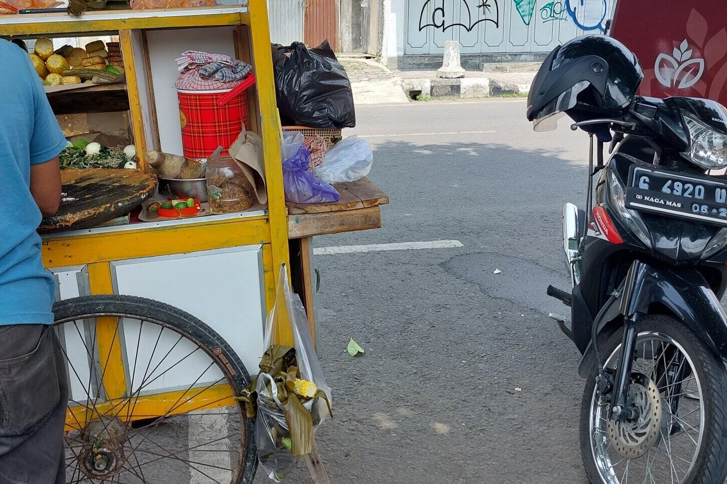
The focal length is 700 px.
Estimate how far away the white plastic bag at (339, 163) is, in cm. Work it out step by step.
Opposite edges: (313, 168), (371, 168)
True span ≈ 21.0 cm
Span in pixels = 371 − 313 = 58 px
Distance from the camera = focal length × true span ÷ span in pixels = 700 × 21.0 ÷ 58 = 253.4 cm
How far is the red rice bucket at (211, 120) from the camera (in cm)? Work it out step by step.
Opposite edges: (254, 74), (185, 156)
True span ≈ 39.7 cm
Span in pixels = √((254 − 185)² + (156 − 74)²) = 107 px
Distance from the camera = focal length × true span ÷ span in pixels = 700 × 39.7 ÷ 107 = 259.7 cm
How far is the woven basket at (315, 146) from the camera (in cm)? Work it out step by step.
Opposite edges: (281, 129), (342, 129)
True span ≈ 23.5 cm
Span in pixels = 342 − 281 = 61 px
Distance from the camera = focal length × true span ÷ span in pixels = 700 × 23.5 ÷ 61 = 269.7 cm
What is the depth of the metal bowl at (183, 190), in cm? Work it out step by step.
Opposite edges: (158, 189), (206, 188)
True span ≈ 17.1 cm
Span in pixels = √((206 − 158)² + (189 − 188)²) = 48 px
Distance from the camera = focal length × true span ÷ span in pixels = 700 × 17.1 ÷ 48 = 249.4 cm
